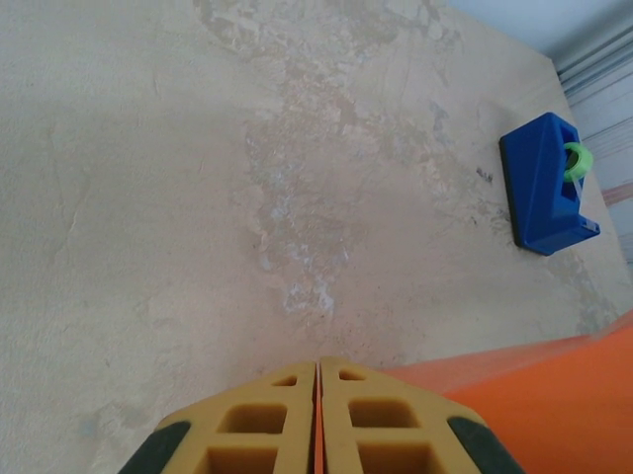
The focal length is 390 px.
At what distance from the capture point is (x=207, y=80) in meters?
0.287

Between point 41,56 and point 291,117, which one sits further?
point 291,117

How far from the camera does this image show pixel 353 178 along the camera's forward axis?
335mm

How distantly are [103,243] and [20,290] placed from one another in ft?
0.146

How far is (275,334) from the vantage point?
253 mm

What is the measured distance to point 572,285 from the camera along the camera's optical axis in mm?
477

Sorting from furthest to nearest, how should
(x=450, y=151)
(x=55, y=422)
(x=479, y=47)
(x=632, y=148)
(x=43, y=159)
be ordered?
(x=632, y=148) > (x=479, y=47) > (x=450, y=151) > (x=43, y=159) > (x=55, y=422)

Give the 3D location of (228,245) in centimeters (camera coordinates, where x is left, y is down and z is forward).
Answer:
(5.5, 0.7, 25.5)

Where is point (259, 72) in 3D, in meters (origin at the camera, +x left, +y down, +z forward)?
(0.044, -0.134, 0.317)

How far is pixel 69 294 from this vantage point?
200 mm

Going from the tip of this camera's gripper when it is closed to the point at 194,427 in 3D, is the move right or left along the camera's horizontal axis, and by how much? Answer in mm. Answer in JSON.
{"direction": "left", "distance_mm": 20}

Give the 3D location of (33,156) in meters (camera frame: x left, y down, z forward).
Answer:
(0.155, -0.043, 0.211)

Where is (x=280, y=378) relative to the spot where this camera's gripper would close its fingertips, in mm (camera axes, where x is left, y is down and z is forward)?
(8, -4, -13)

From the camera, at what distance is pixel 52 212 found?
208 mm

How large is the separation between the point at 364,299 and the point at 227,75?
20.4 centimetres

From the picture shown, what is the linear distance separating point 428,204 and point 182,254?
0.798 ft

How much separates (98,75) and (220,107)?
0.263 feet

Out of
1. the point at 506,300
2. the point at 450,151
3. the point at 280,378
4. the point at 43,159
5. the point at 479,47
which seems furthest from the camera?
the point at 479,47

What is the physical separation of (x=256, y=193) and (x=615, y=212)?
702 millimetres

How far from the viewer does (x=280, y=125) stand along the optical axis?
31.0 centimetres

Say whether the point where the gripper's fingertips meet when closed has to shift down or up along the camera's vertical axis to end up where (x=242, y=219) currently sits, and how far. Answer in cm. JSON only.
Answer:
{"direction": "up", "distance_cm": 4.4}

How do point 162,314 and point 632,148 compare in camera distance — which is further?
point 632,148

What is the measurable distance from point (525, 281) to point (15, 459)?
45.2 cm

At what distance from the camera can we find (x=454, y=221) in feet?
1.284

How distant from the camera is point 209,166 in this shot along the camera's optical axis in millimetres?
266

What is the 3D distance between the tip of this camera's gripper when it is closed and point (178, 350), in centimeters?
15.1
